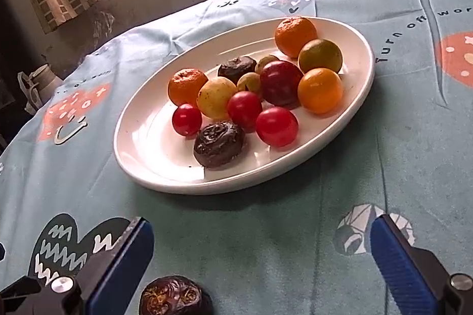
Q: Straight-line distance, the smooth orange fruit located at 319,90 to the small red tomato located at 277,127? No need to be exact.
A: 43 mm.
Q: What gripper opening do I need for the small red tomato located at 277,127? No need to be exact.
A: 30 mm.
Q: open gripper how much for the smooth orange fruit located at 319,90? No need to be exact.
A: 33 mm.
Q: How far off is the small red tomato located at 277,127 from whoever took this picture? No need to be exact.
A: 223 mm.
